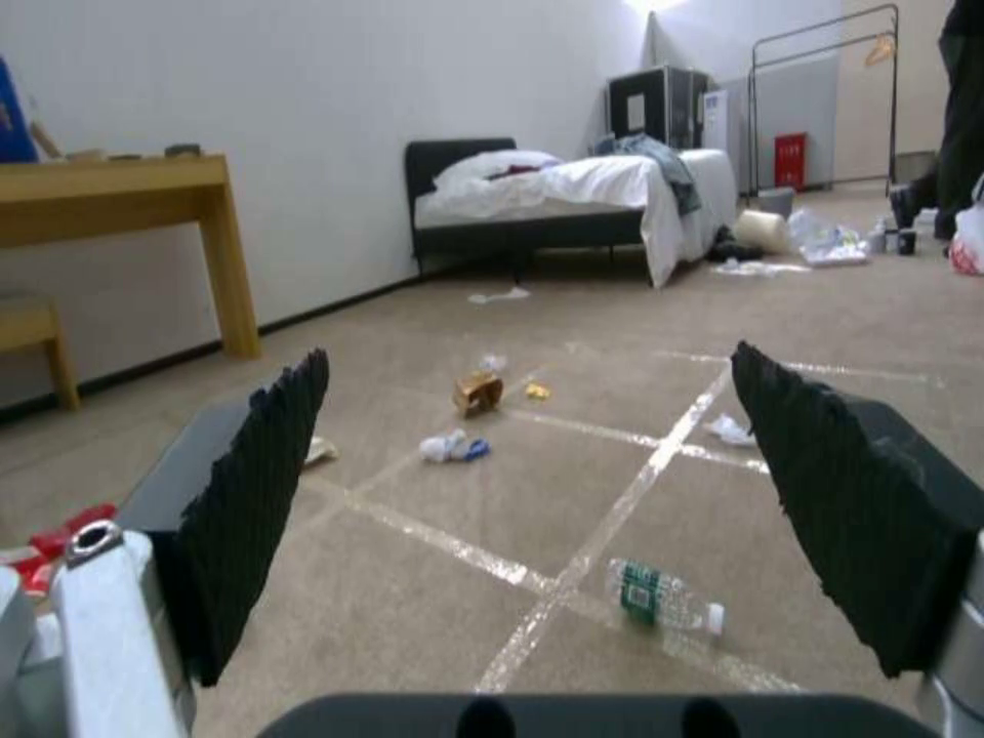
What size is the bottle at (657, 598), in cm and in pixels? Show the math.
Physical size ~ 20.1 cm
Opposite edges: (606, 579), (723, 624)
Size in pixels = sqrt((723 - 606)**2 + (624 - 579)**2) = 125 px
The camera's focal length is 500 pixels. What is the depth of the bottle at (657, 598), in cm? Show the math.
Depth = focal length * physical size / size in pixels = 500 * 20.1 / 125 = 80.4 cm
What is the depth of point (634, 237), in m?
2.87
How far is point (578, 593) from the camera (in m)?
0.87
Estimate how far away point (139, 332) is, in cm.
259.1
